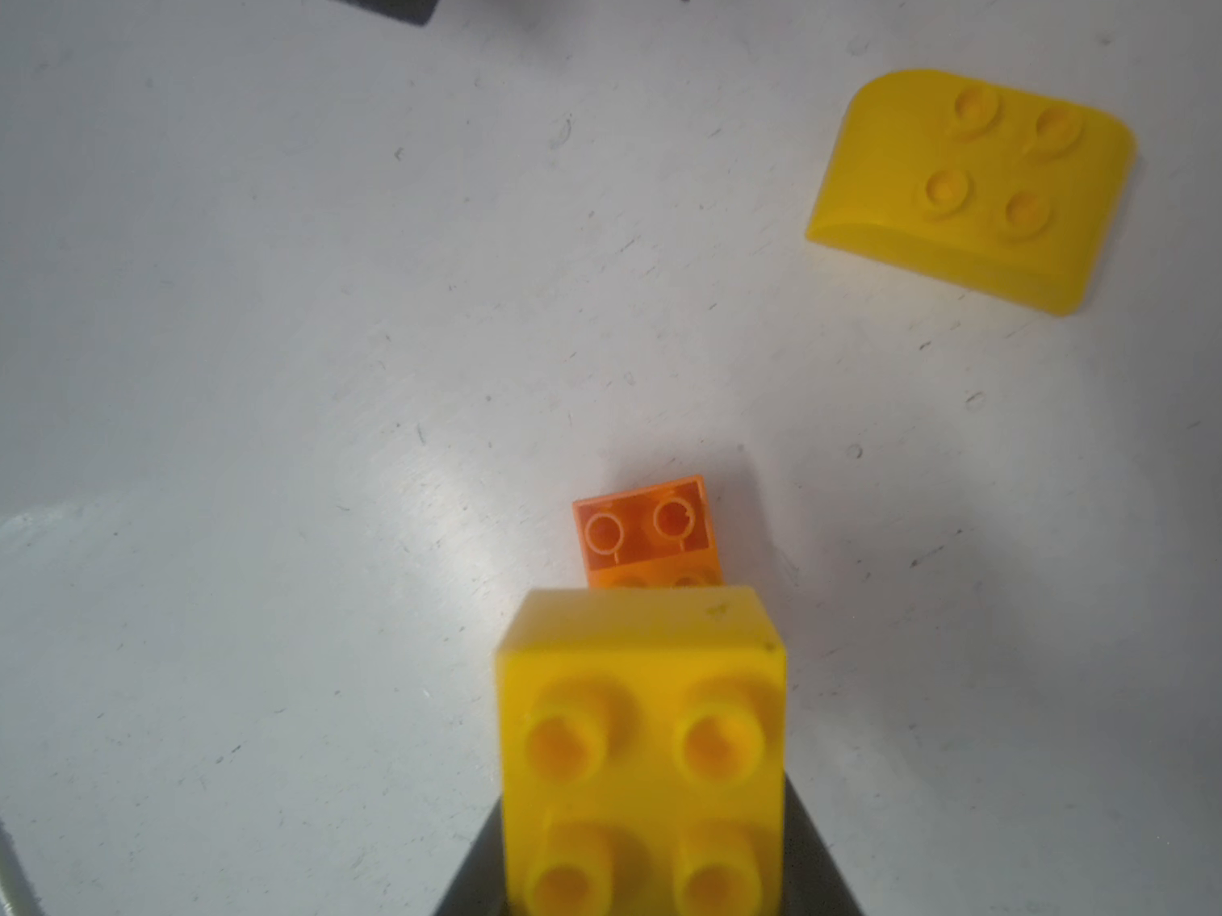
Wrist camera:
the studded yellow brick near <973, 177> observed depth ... 11.0 centimeters
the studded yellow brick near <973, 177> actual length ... 5.8 centimeters
